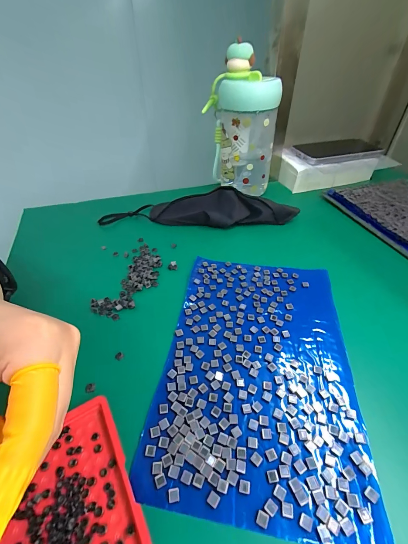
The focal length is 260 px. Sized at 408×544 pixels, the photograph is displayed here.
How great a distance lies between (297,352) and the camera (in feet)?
0.720

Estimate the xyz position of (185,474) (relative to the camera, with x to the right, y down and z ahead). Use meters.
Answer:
(-0.012, 0.126, 0.159)

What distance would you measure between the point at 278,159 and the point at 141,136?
0.289m

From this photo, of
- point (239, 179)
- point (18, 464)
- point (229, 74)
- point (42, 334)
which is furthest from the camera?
point (239, 179)

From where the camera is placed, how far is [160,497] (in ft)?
0.499

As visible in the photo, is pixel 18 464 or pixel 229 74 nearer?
pixel 18 464

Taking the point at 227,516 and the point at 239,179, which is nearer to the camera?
the point at 227,516

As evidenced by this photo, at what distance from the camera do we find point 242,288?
277 mm

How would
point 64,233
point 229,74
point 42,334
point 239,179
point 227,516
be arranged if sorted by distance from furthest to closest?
point 239,179 → point 64,233 → point 229,74 → point 227,516 → point 42,334

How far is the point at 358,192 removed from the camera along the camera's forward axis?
414 mm

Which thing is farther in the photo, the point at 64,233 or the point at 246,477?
the point at 64,233

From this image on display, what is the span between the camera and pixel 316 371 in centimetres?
20.6

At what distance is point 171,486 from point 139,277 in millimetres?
185

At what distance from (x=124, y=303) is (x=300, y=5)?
0.427m

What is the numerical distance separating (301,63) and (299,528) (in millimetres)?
576

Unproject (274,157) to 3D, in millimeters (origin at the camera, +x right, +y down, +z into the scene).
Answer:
(126, -204, 456)

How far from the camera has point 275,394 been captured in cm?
19.4

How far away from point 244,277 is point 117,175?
57.4 cm

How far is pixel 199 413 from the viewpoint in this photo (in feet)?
0.606

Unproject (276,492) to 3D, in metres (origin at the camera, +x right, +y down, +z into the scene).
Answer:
(0.043, 0.131, 0.152)

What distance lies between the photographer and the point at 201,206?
1.220 ft

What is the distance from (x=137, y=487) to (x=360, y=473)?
0.136 meters

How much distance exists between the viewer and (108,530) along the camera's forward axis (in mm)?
142
